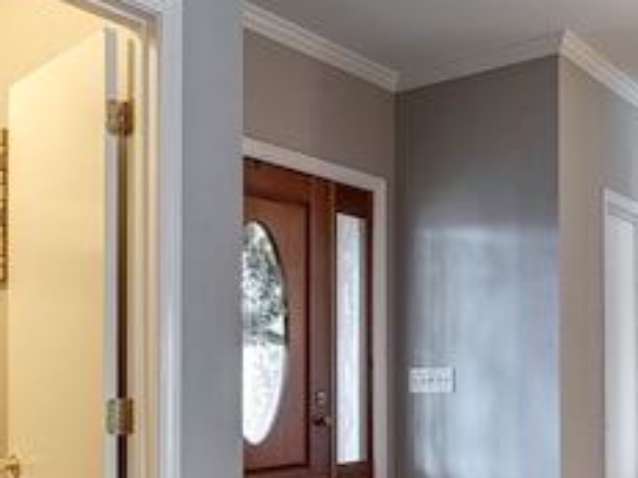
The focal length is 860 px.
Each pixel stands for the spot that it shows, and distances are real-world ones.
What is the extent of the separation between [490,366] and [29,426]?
7.46 feet

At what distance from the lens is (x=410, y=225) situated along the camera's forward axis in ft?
14.5

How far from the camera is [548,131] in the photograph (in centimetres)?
396

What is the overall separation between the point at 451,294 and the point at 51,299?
7.55 ft

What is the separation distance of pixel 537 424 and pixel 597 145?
1.42 m

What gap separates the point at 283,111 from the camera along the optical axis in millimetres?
3930

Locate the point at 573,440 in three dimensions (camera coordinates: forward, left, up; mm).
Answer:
(3824, -1165, -929)

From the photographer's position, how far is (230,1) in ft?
7.77

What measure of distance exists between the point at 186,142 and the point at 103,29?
38 centimetres

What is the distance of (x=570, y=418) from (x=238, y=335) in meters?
2.13

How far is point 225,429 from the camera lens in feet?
7.24

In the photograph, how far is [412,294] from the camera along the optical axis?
4363mm

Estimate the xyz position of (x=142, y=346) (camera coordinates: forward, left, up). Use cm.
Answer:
(209, 43, -27)

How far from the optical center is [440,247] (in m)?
4.28

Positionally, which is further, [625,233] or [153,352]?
[625,233]

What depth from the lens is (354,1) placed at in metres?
3.65

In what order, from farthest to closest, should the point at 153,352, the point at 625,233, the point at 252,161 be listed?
1. the point at 625,233
2. the point at 252,161
3. the point at 153,352

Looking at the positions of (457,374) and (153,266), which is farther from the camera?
(457,374)

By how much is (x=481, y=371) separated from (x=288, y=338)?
37.1 inches

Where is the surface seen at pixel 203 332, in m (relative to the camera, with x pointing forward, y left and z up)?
(2.19, 0.29, -0.25)

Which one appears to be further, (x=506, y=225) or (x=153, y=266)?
(x=506, y=225)

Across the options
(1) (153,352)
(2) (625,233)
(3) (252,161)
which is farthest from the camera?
(2) (625,233)

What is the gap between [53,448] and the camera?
2.29 m
